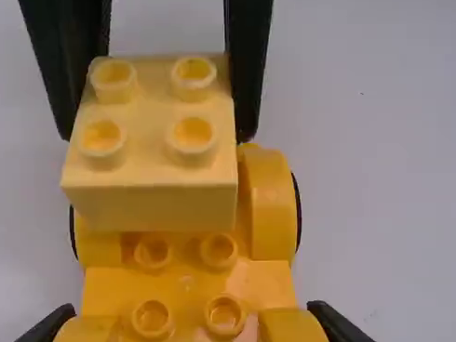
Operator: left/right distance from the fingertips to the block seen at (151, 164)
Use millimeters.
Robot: 8 millimeters to the left
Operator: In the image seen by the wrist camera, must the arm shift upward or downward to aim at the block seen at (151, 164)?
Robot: Up
